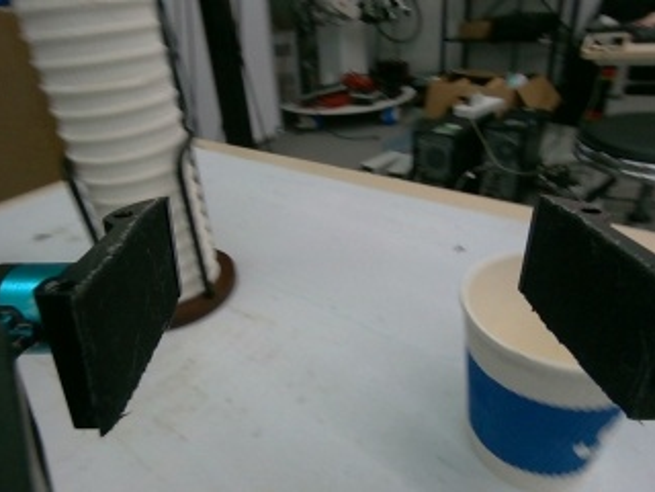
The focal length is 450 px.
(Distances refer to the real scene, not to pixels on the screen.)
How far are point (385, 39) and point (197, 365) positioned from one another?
3.731 m

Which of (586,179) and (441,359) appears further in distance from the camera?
(586,179)

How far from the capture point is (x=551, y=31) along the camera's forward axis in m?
2.715

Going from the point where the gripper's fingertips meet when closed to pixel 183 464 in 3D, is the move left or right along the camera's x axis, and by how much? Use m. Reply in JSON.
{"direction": "left", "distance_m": 0.082}

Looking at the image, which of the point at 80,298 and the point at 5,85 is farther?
the point at 5,85

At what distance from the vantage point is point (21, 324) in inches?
2.76

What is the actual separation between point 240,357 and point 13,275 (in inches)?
9.07

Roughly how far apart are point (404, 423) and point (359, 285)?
0.133m

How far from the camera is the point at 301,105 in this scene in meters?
3.023

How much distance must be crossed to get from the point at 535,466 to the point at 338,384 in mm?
114

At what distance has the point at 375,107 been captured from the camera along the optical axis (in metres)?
2.934

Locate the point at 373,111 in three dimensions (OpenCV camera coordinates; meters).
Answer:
(0.322, -0.943, 3.140)

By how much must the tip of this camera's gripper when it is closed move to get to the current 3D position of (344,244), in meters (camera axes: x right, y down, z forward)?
(0.010, -0.007, 0.306)

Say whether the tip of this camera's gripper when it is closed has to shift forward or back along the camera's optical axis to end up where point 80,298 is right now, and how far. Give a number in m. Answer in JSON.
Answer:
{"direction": "back", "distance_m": 0.049}

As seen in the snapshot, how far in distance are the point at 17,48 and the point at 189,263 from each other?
1.746 meters

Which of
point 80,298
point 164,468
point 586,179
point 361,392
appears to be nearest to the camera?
point 80,298

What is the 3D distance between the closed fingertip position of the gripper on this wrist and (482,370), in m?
0.107

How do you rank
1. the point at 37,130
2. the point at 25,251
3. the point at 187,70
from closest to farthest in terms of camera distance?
the point at 25,251
the point at 187,70
the point at 37,130

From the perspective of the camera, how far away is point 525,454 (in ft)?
0.637

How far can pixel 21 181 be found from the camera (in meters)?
1.693

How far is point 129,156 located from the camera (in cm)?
27.8

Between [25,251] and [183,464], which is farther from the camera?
[25,251]

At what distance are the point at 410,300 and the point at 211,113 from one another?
156.3cm

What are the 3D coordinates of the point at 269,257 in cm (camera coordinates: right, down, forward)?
(-5.4, 1.0, 40.9)

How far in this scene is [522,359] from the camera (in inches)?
6.46

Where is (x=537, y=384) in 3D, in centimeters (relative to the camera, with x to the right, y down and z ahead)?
(7.8, 5.1, 16.7)

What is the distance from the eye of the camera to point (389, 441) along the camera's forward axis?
0.237m
